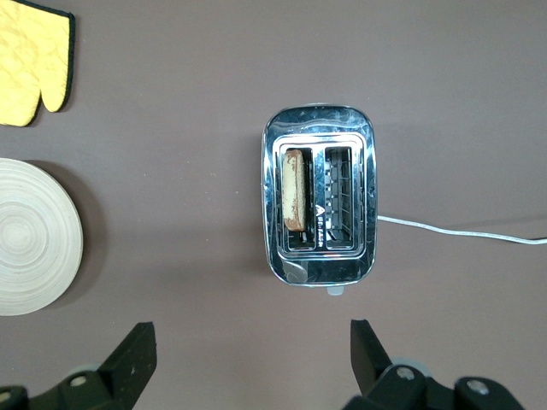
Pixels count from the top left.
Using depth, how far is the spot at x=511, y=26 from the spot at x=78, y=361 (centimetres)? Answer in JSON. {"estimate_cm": 105.6}
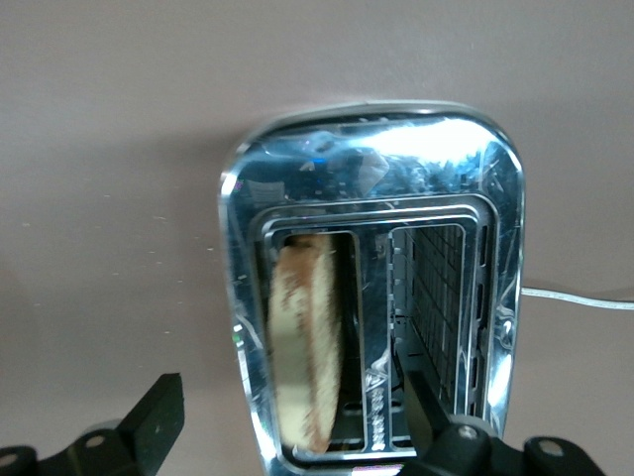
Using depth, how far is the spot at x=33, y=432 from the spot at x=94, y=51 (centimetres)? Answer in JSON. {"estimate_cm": 44.1}
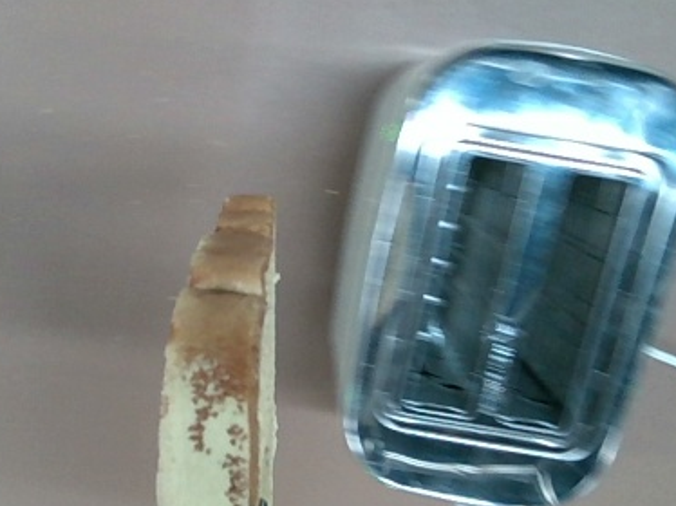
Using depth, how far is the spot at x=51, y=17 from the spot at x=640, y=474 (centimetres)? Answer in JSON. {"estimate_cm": 59.5}
